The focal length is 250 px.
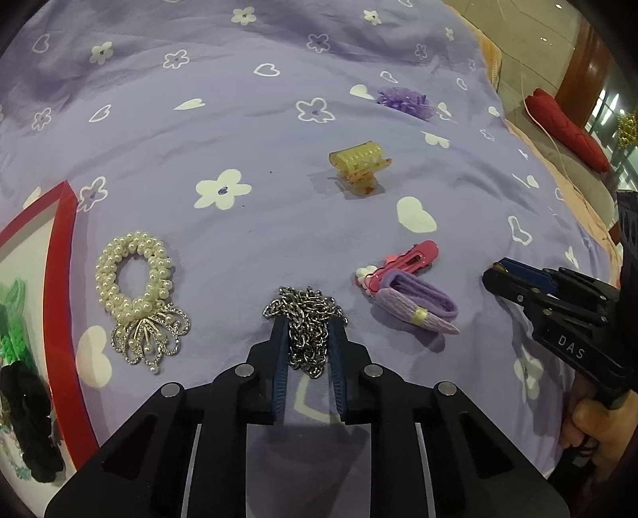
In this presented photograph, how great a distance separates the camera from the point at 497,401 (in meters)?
0.10

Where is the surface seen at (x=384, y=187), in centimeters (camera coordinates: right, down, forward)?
(6.3, -6.2, 18.8)

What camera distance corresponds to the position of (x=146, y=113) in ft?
0.66

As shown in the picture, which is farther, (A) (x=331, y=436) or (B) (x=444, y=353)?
(B) (x=444, y=353)

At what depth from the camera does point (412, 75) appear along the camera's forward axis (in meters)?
0.37

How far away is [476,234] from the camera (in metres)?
0.17

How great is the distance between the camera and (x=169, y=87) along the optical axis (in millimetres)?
223

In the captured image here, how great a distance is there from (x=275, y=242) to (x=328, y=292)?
4.4cm

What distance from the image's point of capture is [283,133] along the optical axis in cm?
20.4

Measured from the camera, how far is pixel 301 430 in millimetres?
94

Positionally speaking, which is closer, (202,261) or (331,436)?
(331,436)

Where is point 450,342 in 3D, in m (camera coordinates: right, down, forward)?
(0.083, 0.047, 0.121)

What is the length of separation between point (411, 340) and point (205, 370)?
0.357 ft

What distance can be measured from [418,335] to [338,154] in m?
0.13

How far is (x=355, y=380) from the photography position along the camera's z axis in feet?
0.25

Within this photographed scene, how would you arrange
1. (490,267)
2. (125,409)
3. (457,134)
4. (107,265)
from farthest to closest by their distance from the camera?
1. (457,134)
2. (490,267)
3. (107,265)
4. (125,409)

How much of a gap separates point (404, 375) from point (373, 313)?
3.9cm

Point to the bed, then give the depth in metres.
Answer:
[239, 132], 0.198 metres
